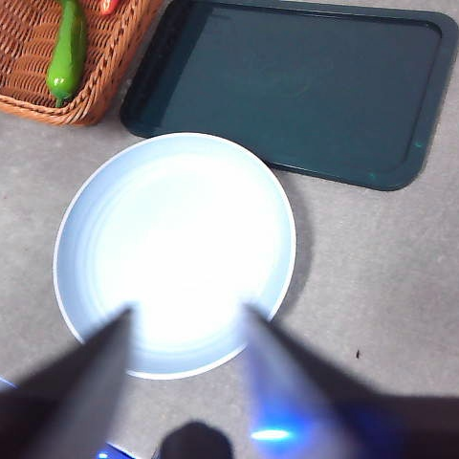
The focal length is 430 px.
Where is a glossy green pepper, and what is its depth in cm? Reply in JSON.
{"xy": [65, 69], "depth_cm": 40.8}
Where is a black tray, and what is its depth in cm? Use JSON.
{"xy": [329, 90], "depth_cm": 36.4}
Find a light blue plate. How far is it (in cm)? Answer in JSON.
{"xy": [178, 231], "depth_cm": 36.6}
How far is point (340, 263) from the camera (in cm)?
32.0
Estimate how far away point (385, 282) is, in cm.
30.7
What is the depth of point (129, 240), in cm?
37.6
